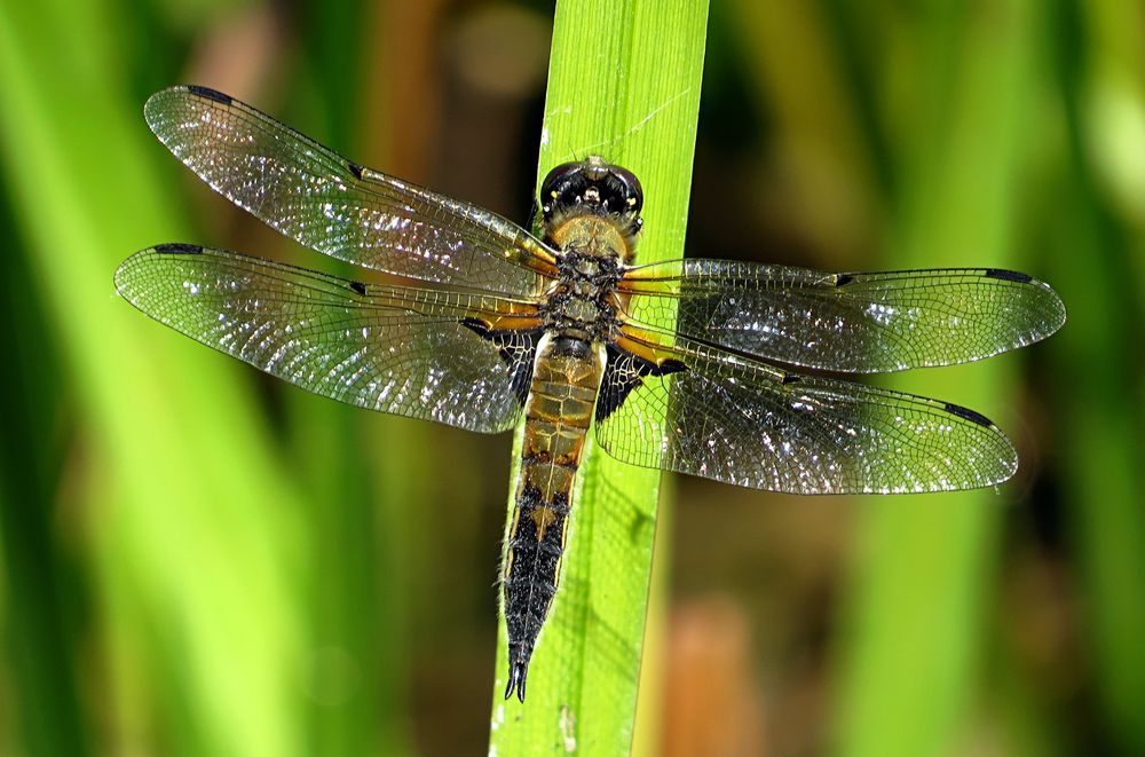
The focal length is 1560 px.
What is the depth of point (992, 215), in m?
0.136
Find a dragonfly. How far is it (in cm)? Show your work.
Location: (575, 333)
Edge pixels: (128, 258), (1008, 443)
Size in pixels = √((1008 - 128)² + (443 - 258)²) = 899 px
True size ≈ 7.1 cm
Distance from the camera = focal length · true size / size in pixels = 1560 · 7.1 / 899 = 12.3 cm
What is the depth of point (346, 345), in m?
0.123
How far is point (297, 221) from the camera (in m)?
0.125
